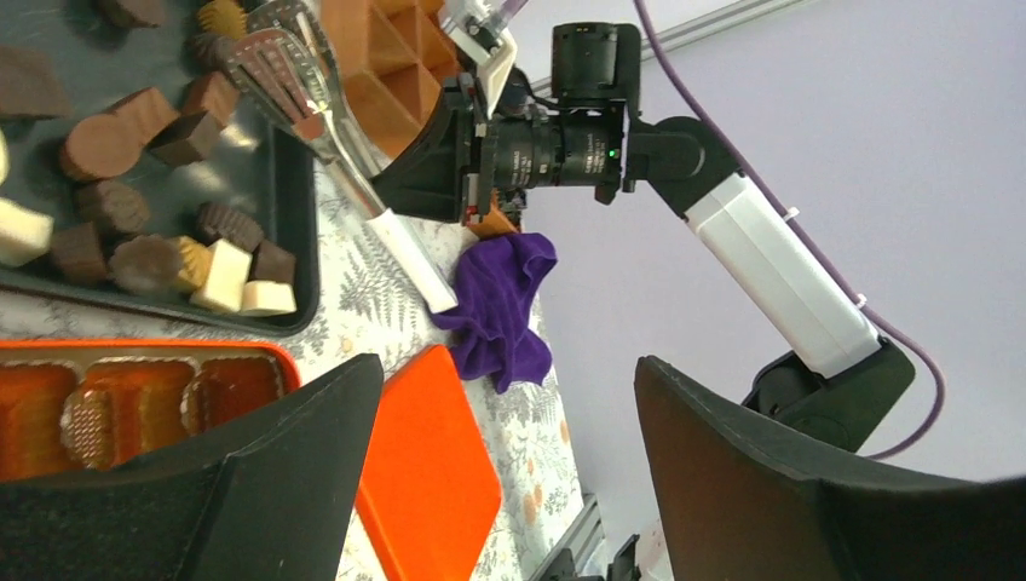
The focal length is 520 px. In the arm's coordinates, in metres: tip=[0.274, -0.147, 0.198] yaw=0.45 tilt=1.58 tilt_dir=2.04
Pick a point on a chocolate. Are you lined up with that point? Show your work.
Chocolate: at (33, 97)
Where the gripper would land, going straight down: (99, 468)
Offset right in the picture ≈ -0.100 m
Offset up in the picture ≈ 0.115 m
Picture right, in the arm's axes = (cos(yaw), sin(yaw)) = (cos(0.45), sin(0.45)) = (0.900, 0.435)
Picture up, in the arm's axes = (-sin(yaw), cos(yaw)) = (-0.435, 0.900)
Move = offset right × picture right + offset up × picture up = -0.100 × (0.900, 0.435) + 0.115 × (-0.435, 0.900) = (-0.140, 0.060) m
Target = tip + move = (0.274, -0.147) + (-0.140, 0.060) = (0.134, -0.087) m
Distance to move = √((-0.140)² + 0.060²) = 0.152 m
Lined up (within 0.02 m)? 0.152 ≥ 0.02, so no
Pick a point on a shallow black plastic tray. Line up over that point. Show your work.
Shallow black plastic tray: at (111, 61)
Where the gripper would land, going straight down: (99, 468)
Offset right in the picture ≈ -0.092 m, ignoring height (the point only appears right of the landing spot because of the viewpoint)
Offset up in the picture ≈ 0.180 m
Picture right, in the arm's axes = (cos(yaw), sin(yaw)) = (cos(0.45), sin(0.45)) = (0.900, 0.435)
Picture up, in the arm's axes = (-sin(yaw), cos(yaw)) = (-0.435, 0.900)
Move = offset right × picture right + offset up × picture up = -0.092 × (0.900, 0.435) + 0.180 × (-0.435, 0.900) = (-0.161, 0.122) m
Target = tip + move = (0.274, -0.147) + (-0.161, 0.122) = (0.113, -0.025) m
Distance to move = √((-0.161)² + 0.122²) = 0.202 m
Lined up before moving (within 0.02 m)? 0.202 ≥ 0.02, so no
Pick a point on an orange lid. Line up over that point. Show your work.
Orange lid: at (428, 495)
Where the gripper would land, going straight down: (99, 468)
Offset right in the picture ≈ 0.241 m
Offset up in the picture ≈ 0.071 m, ignoring height (the point only appears below the landing spot because of the viewpoint)
Picture right, in the arm's axes = (cos(yaw), sin(yaw)) = (cos(0.45), sin(0.45)) = (0.900, 0.435)
Picture up, in the arm's axes = (-sin(yaw), cos(yaw)) = (-0.435, 0.900)
Move = offset right × picture right + offset up × picture up = 0.241 × (0.900, 0.435) + 0.071 × (-0.435, 0.900) = (0.186, 0.169) m
Target = tip + move = (0.274, -0.147) + (0.186, 0.169) = (0.460, 0.022) m
Distance to move = √(0.186² + 0.169²) = 0.251 m
Lined up before moving (within 0.02 m)? 0.251 ≥ 0.02, so no
